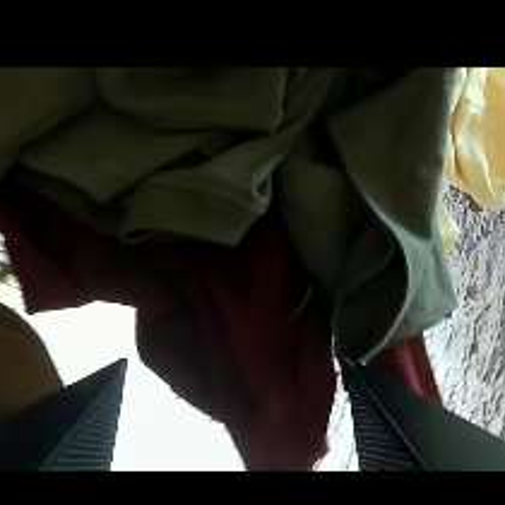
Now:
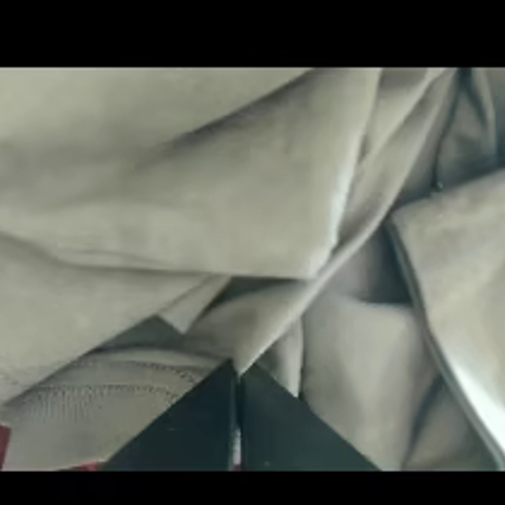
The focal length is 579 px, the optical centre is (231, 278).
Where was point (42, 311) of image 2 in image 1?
[141, 150]
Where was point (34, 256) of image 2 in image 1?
[136, 124]
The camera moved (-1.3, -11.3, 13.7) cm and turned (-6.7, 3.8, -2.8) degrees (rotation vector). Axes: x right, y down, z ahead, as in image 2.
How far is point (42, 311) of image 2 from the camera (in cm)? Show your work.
In image 1: (141, 150)
Lens distortion: small
Corrected for the turn = (141, 150) rotated by (6.7, -3.8, 2.8) degrees = (106, 69)
Shift in y = 69 − 311 = -242 px
Pixels from centre = 69 − 278 = -209 px
Depth = (focal length × move down − pixels from centre × move ahead) ÷ shift = (579 × (-11.3) − (-209) × 13.7) ÷ (-242) = (-6542.7 − (-2863.3)) ÷ (-242) = -3679.4 ÷ (-242) = 15.2 cm
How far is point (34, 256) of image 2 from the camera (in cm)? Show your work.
In image 1: (136, 124)
Lens distortion: small
Corrected for the turn = (136, 124) rotated by (6.7, -3.8, 2.8) degrees = (101, 40)
Shift in y = 40 − 256 = -216 px
Pixels from centre = 40 − 278 = -238 px
Depth = (focal length × move down − pixels from centre × move ahead) ÷ shift = (579 × (-11.3) − (-238) × 13.7) ÷ (-216) = (-6542.7 − (-3260.6)) ÷ (-216) = -3282.1 ÷ (-216) = 15.2 cm
